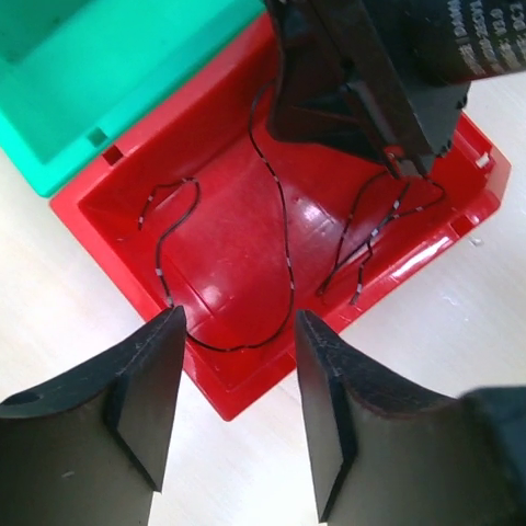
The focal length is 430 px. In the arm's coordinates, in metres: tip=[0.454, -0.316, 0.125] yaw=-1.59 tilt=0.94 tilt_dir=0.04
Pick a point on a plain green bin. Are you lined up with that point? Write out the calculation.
Plain green bin: pixel (56, 76)
Spot straight below the gripper: (258, 304)
Offset right in the image ≈ -0.119 m
Offset up in the image ≈ 0.136 m
Image right, in the arm's axes = (cos(yaw), sin(yaw)) = (cos(-1.59), sin(-1.59)) = (-0.019, -1.000)
Image up, in the arm's axes = (-sin(yaw), cos(yaw)) = (1.000, -0.019)
Move = offset right × image right + offset up × image up = -0.119 × (-0.019, -1.000) + 0.136 × (1.000, -0.019) = (0.138, 0.116) m
New position = tip + move = (0.454, -0.316) + (0.138, 0.116) = (0.592, -0.200) m
Distance to move = √(0.138² + 0.116²) = 0.180 m
Lined up (within 0.02 m)? 0.180 ≥ 0.02, so no
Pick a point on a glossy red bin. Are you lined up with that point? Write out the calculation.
Glossy red bin: pixel (224, 265)
Spot straight below the gripper: (258, 304)
Offset right in the image ≈ -0.019 m
Offset up in the image ≈ 0.023 m
Image right, in the arm's axes = (cos(yaw), sin(yaw)) = (cos(-1.59), sin(-1.59)) = (-0.019, -1.000)
Image up, in the arm's axes = (-sin(yaw), cos(yaw)) = (1.000, -0.019)
Move = offset right × image right + offset up × image up = -0.019 × (-0.019, -1.000) + 0.023 × (1.000, -0.019) = (0.023, 0.019) m
New position = tip + move = (0.454, -0.316) + (0.023, 0.019) = (0.477, -0.297) m
Distance to move = √(0.023² + 0.019²) = 0.030 m
Lined up (within 0.02 m)? 0.030 ≥ 0.02, so no
